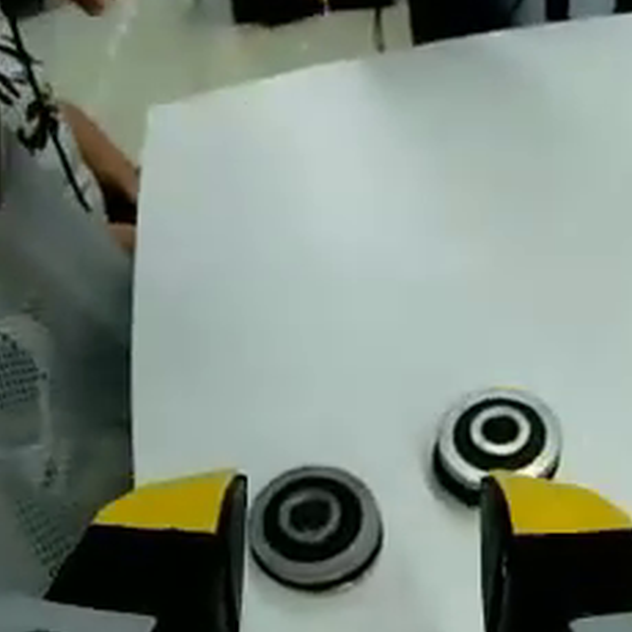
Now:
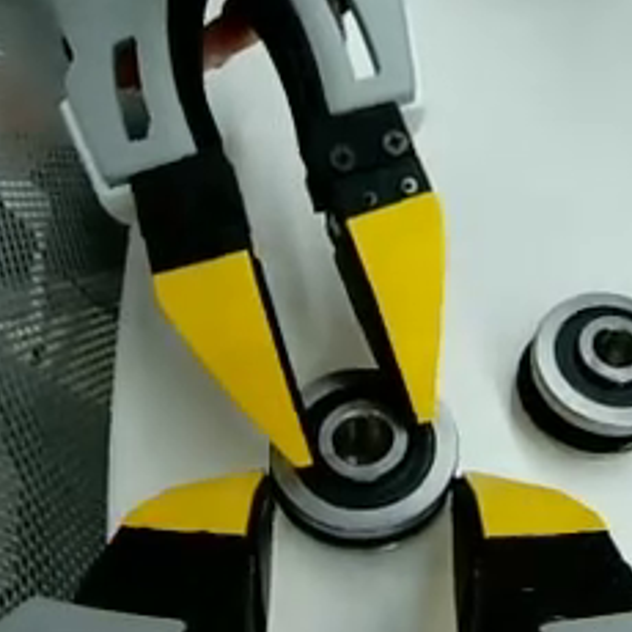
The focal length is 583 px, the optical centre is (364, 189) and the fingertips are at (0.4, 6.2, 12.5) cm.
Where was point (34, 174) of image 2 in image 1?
[27, 309]
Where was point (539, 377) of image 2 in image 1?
[444, 459]
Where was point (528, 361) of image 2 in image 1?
[438, 446]
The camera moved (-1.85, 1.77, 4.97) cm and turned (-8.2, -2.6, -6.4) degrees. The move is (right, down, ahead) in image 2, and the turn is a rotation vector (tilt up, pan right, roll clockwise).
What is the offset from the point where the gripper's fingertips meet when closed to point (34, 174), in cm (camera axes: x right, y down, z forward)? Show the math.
Same point in image 1: (27, 309)
Lens distortion: too large to triangulate
Estimated depth: about 20.0 cm
Right of the camera: about -12.8 cm
Down from the camera: about -0.6 cm
Offset = (right, down, depth) - fingertips = (-12.8, -0.6, 20.0) - (0.4, 6.2, 12.5) = (-13.2, -6.8, 7.5) cm
If I closed now, would that point be between the fingertips? no
